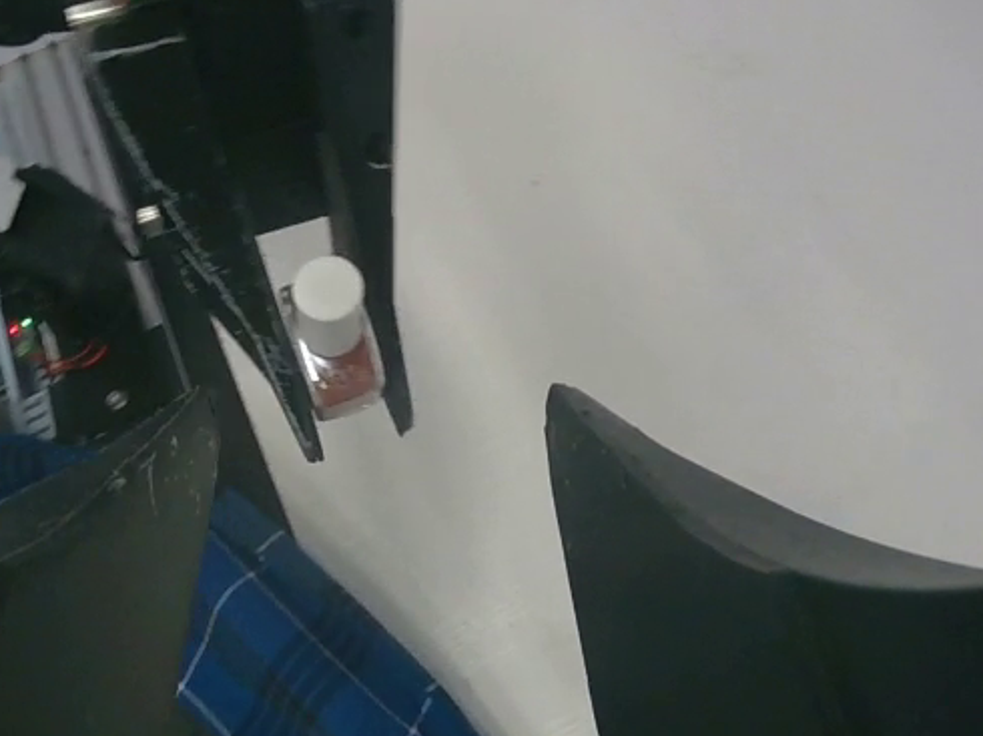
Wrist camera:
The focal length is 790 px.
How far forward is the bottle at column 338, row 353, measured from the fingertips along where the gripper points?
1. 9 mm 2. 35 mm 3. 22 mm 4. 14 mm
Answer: 2.
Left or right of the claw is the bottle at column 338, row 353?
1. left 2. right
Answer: 1.
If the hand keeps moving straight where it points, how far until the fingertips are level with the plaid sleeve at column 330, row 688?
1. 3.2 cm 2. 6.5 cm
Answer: 1.
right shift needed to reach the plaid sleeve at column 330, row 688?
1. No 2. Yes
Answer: 1.
